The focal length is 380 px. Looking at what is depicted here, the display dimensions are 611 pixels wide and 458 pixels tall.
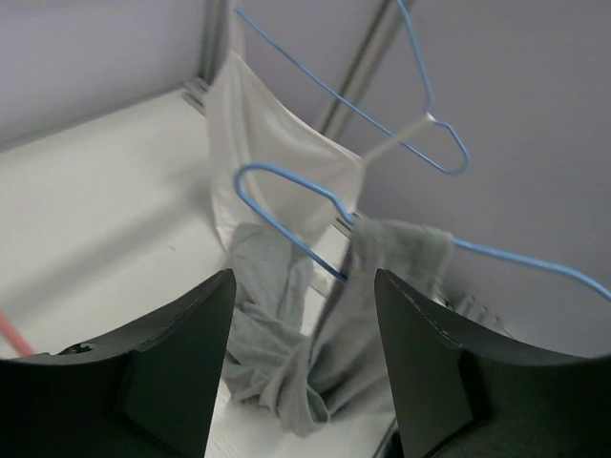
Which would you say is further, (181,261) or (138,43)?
(138,43)

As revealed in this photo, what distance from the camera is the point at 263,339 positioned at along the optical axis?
1.652 ft

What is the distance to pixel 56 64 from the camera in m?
0.569

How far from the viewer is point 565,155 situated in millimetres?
480

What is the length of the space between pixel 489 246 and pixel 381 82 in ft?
1.063

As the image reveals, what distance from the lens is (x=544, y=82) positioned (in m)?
0.446

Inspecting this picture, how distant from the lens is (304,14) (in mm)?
626

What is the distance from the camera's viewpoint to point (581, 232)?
1.725 feet

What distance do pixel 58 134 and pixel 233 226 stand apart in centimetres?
33.6

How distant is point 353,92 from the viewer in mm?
542

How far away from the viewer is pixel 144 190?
0.618 m

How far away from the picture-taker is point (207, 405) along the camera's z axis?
115 mm

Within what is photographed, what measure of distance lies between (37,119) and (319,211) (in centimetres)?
48.9

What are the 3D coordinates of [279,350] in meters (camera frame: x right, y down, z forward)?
(-0.038, 0.155, 0.501)

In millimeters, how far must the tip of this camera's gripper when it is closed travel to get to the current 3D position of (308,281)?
461

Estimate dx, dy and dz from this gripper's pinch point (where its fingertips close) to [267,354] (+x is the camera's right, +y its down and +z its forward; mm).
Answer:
(-51, 140, 341)

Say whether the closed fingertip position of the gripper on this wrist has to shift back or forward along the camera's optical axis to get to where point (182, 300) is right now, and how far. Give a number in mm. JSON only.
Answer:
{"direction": "back", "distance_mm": 39}

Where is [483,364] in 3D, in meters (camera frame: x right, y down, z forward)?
(0.029, 0.021, 0.060)

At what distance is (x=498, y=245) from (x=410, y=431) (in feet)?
1.930

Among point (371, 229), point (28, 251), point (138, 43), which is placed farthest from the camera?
point (138, 43)

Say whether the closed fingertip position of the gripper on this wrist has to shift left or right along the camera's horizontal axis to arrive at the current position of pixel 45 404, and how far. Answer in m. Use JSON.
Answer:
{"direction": "left", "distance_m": 0.034}

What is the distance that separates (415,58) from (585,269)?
15.76 inches

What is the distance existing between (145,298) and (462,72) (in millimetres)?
530

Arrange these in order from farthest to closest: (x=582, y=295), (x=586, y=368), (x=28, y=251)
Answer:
(x=582, y=295) > (x=28, y=251) > (x=586, y=368)

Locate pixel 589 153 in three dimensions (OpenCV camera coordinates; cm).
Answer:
(35.3, -10.2, 46.3)

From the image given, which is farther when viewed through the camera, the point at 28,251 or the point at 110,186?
the point at 110,186

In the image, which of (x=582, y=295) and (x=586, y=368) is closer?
(x=586, y=368)
